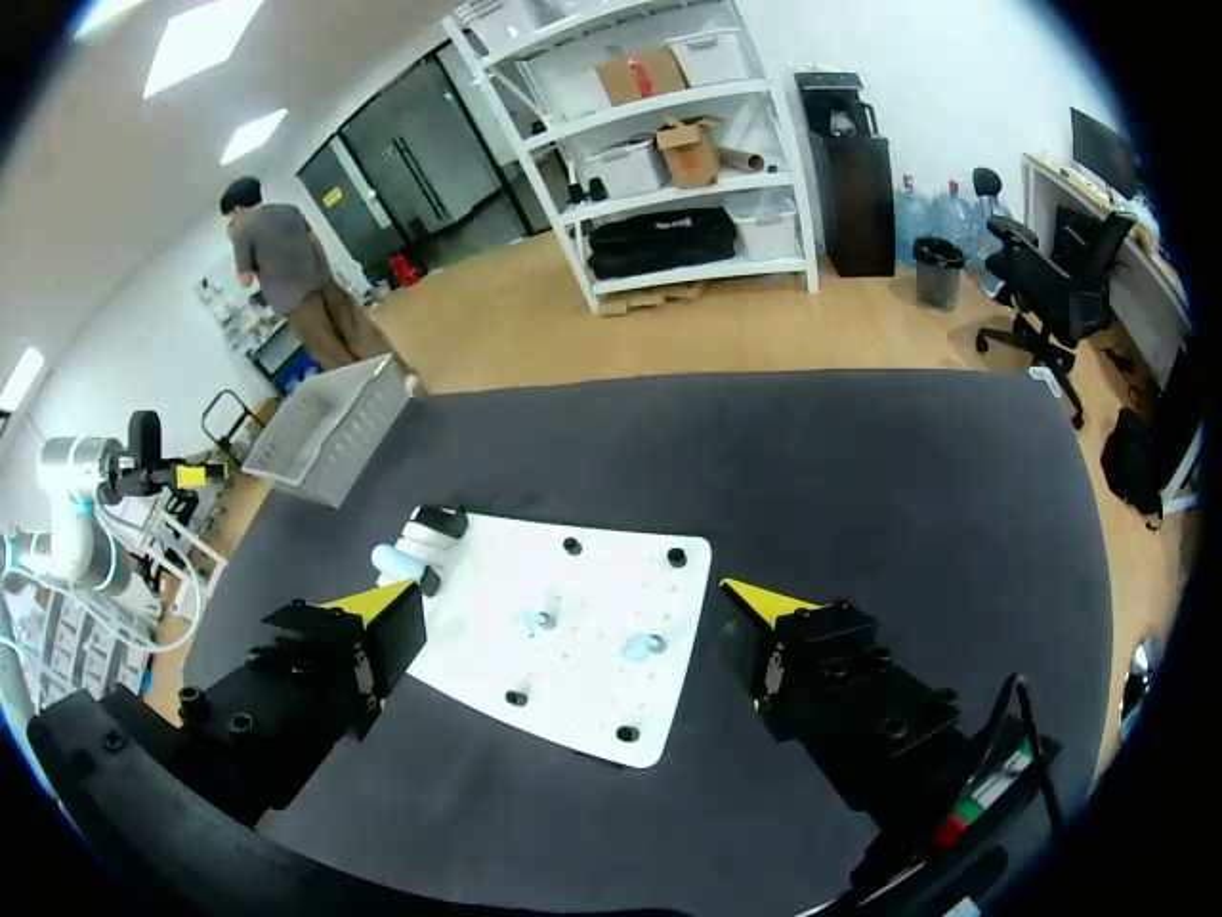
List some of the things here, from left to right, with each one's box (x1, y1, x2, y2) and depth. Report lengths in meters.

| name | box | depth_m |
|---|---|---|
| white plastic basket | [242, 355, 409, 508] | 0.442 |
| white board | [397, 514, 712, 768] | 0.252 |
| white metal shelf | [561, 168, 792, 225] | 1.299 |
| white plastic bin | [586, 134, 668, 199] | 1.355 |
| black bag | [588, 208, 737, 279] | 1.755 |
| white metal shelf | [592, 254, 808, 296] | 1.646 |
| cardboard box | [657, 117, 720, 189] | 1.210 |
| white plastic bin | [724, 191, 800, 262] | 1.447 |
| black cabinet | [810, 132, 895, 277] | 1.145 |

